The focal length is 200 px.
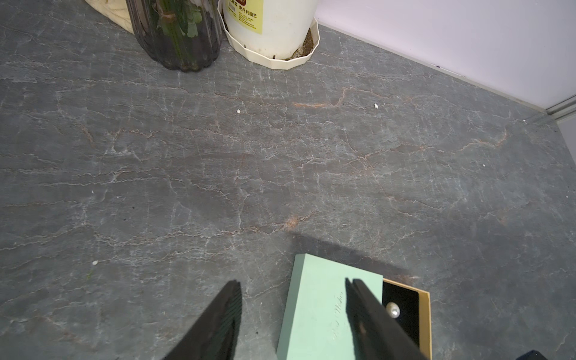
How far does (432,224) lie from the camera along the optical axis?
0.995 ft

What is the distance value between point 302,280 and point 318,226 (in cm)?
7.4

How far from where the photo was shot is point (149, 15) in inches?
8.85

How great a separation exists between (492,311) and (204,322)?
40.2 centimetres

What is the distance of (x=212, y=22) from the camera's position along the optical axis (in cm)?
24.7

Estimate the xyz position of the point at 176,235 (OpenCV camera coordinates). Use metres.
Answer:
(-0.117, 0.054, 0.213)

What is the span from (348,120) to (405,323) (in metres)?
0.260

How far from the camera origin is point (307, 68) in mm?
339

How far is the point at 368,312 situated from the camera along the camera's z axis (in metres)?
0.073

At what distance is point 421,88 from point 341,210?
0.318 m

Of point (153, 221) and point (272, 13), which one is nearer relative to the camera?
point (153, 221)

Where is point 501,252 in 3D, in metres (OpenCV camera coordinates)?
(0.343, 0.108, 0.322)

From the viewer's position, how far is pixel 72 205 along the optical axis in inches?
7.81

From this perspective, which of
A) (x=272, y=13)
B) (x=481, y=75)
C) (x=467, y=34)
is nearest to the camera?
(x=272, y=13)

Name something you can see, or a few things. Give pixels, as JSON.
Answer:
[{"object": "earrings", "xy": [392, 310]}]

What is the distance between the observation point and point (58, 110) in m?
0.221

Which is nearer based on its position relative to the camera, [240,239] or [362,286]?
[362,286]

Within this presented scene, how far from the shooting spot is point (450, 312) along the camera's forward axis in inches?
10.48
